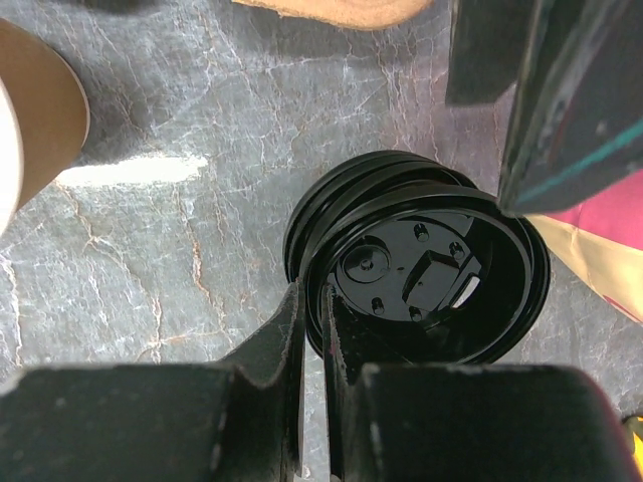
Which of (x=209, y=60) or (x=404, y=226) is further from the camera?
(x=209, y=60)

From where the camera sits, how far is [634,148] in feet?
0.205

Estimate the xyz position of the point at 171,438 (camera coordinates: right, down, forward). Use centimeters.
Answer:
(-1.2, 1.6, 3.1)

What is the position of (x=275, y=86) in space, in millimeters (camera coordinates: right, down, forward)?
(-21, -74, 188)

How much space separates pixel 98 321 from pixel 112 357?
25 mm

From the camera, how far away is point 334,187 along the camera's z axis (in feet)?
0.486

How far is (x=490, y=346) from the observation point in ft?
0.510

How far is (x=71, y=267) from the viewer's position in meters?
0.203

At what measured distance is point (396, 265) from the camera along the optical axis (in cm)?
15.4

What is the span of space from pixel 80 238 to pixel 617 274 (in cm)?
25.5

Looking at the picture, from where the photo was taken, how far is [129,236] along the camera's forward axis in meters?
0.202

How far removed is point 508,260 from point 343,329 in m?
0.077

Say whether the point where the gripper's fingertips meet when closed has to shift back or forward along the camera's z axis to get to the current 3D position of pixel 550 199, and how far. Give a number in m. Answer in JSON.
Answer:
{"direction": "back", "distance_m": 0.077}

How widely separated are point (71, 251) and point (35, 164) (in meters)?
0.102

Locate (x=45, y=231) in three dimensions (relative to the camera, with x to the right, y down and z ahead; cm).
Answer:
(-13.7, -0.5, 19.4)

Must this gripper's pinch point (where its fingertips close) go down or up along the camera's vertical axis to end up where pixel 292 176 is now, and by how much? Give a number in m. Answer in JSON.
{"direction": "up", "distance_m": 0.055}

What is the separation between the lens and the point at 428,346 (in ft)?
0.539

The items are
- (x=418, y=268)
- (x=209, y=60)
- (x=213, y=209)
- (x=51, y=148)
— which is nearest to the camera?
(x=51, y=148)

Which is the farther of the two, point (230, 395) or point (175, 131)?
point (175, 131)

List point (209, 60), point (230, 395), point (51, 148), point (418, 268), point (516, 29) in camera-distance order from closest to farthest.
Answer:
point (230, 395) < point (516, 29) < point (51, 148) < point (418, 268) < point (209, 60)

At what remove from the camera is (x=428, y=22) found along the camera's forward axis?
0.188 m

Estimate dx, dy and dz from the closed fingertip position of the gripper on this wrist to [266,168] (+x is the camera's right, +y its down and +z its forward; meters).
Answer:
(-0.025, -0.058, 0.052)

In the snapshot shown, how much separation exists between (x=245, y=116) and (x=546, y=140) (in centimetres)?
15.4

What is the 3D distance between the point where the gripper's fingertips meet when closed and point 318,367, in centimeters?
12.2

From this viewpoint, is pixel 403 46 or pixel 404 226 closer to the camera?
pixel 404 226

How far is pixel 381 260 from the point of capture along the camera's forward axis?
15.1 centimetres

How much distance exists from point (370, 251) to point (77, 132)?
0.426ft
